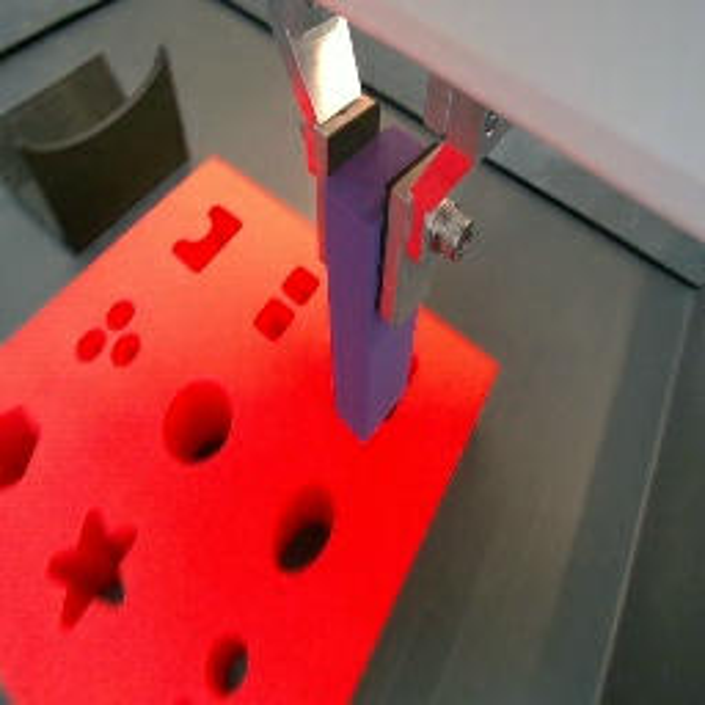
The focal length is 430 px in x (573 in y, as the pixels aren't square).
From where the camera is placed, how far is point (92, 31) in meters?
0.468

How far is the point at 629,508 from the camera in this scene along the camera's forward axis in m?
0.265

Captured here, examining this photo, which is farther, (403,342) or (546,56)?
(403,342)

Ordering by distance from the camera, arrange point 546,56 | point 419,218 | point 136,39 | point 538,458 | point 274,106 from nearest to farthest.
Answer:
point 546,56, point 419,218, point 538,458, point 274,106, point 136,39

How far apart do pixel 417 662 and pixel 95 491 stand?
17.3 cm

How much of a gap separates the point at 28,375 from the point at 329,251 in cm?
18.8

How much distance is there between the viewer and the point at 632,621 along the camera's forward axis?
0.230 meters

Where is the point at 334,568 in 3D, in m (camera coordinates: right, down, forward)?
(-0.004, 0.072, 0.194)

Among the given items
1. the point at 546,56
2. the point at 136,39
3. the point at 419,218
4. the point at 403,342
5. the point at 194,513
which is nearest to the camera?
the point at 546,56

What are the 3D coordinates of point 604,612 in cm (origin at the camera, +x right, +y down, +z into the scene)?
(14.5, 10.8, 23.8)

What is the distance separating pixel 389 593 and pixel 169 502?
107mm

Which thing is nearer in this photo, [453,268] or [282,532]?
[282,532]

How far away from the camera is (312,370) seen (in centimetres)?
23.8

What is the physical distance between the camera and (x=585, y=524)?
259mm

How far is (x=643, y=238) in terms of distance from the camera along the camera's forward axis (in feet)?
1.169

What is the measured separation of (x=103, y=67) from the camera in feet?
1.265

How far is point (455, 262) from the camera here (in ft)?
1.135

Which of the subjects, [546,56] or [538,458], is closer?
[546,56]

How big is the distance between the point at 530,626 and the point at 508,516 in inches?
1.82

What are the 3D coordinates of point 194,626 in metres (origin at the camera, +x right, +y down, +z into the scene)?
(-0.063, 0.086, 0.180)

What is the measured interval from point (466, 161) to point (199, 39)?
47.4 centimetres

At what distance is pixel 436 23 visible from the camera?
7.1cm

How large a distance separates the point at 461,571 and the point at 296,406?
118 mm
